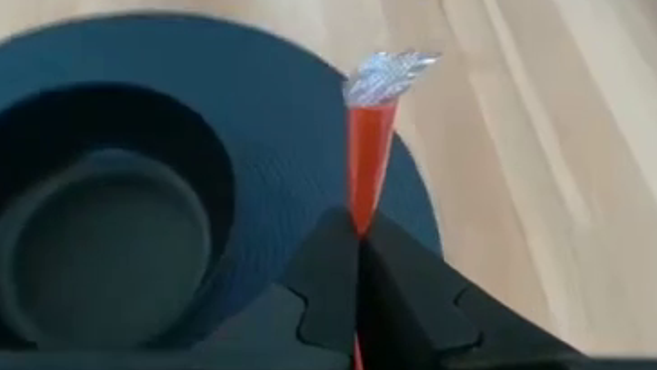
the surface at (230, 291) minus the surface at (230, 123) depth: -6.4cm.
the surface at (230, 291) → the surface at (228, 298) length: 0.7cm.
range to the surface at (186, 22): 46.9cm.
